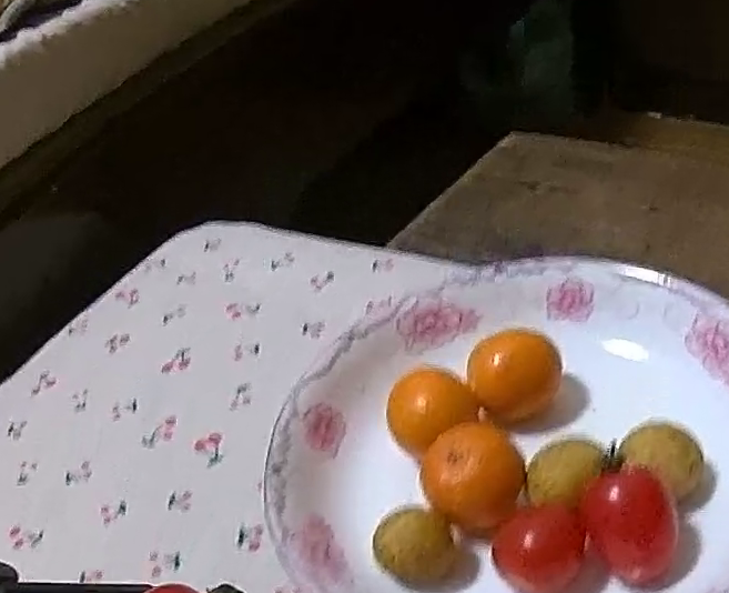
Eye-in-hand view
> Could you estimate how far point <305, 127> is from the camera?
0.675 meters
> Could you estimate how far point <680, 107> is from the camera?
1.010 meters
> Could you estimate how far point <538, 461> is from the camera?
0.258 meters
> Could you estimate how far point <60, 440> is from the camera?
0.370 meters
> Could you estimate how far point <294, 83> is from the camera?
0.656 meters
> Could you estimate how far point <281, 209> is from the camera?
0.661 meters
